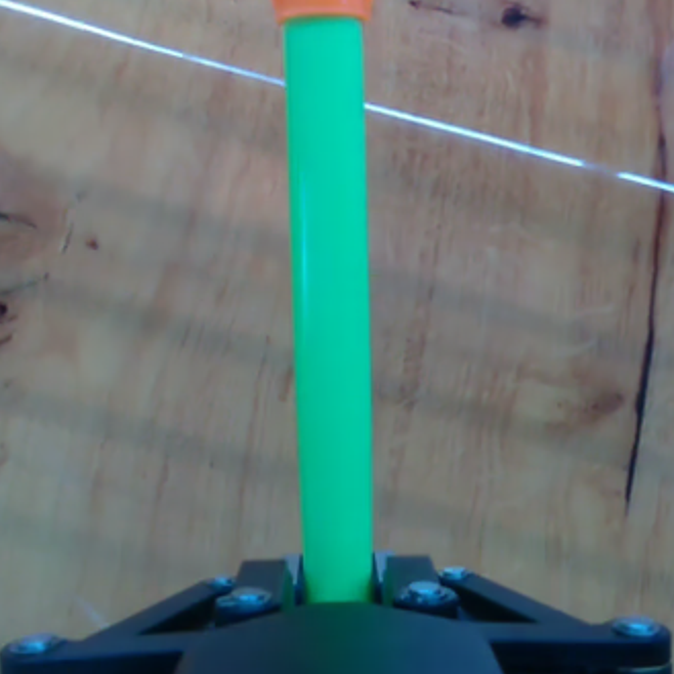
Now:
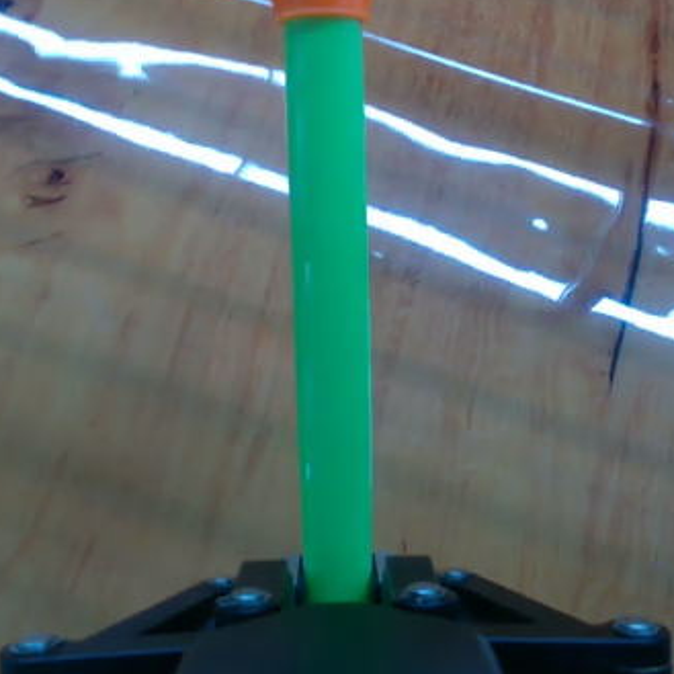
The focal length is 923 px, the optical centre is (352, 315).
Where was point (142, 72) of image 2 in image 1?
[83, 170]
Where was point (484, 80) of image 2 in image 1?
[472, 150]
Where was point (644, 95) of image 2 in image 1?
[649, 155]
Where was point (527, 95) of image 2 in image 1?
[520, 165]
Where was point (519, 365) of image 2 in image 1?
[528, 492]
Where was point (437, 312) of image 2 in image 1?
[436, 437]
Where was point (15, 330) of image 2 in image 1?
out of view
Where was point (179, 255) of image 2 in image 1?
[147, 395]
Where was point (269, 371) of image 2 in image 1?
[259, 526]
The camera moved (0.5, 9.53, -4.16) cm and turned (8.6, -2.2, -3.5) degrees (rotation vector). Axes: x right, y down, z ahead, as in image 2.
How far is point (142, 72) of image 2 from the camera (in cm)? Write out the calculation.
Match in image 1: (83, 170)
Lens distortion: small
Without the rotation = (83, 170) rotated by (-8.6, 2.2, 3.5) degrees = (129, 296)
Parallax in y = 296 - 72 = 224 px
Pixels from centre = 296 - 315 = -19 px
Depth = (focal length * move down - pixels from centre * move ahead) / parallax = (923 * 9.53 - (-19) * (-4.16)) / 224 = (8796.19 - 79.04) / 224 = 8717.15 / 224 = 38.9 cm
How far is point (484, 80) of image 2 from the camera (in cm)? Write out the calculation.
Match in image 1: (472, 150)
Lens distortion: small
Without the rotation = (472, 150) rotated by (-8.6, 2.2, 3.5) degrees = (512, 298)
Parallax in y = 298 - 80 = 218 px
Pixels from centre = 298 - 315 = -17 px
Depth = (focal length * move down - pixels from centre * move ahead) / parallax = (923 * 9.53 - (-17) * (-4.16)) / 218 = (8796.19 - 70.72) / 218 = 8725.47 / 218 = 40.0 cm
